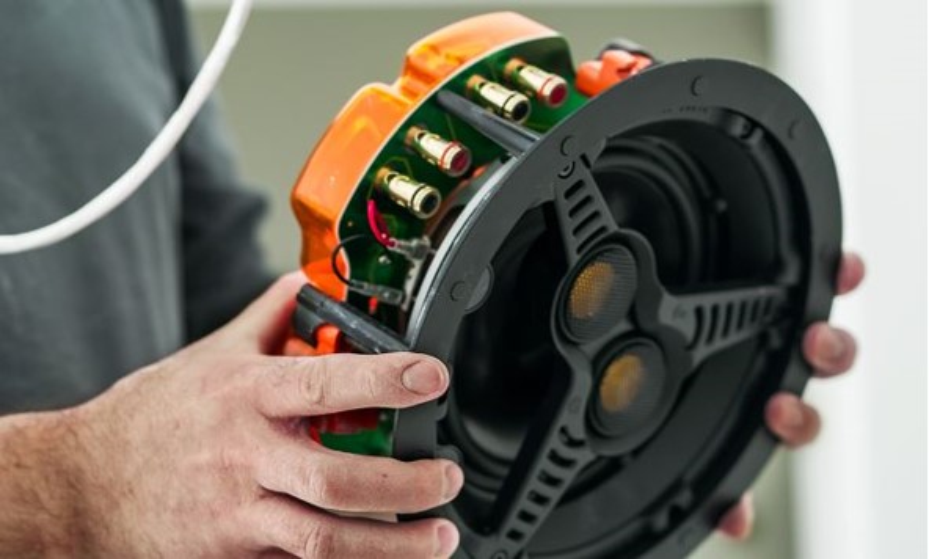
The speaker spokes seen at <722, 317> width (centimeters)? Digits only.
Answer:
2.6
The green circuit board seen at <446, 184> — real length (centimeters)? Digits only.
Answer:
18.5
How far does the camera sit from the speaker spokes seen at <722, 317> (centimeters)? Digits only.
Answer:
90.1
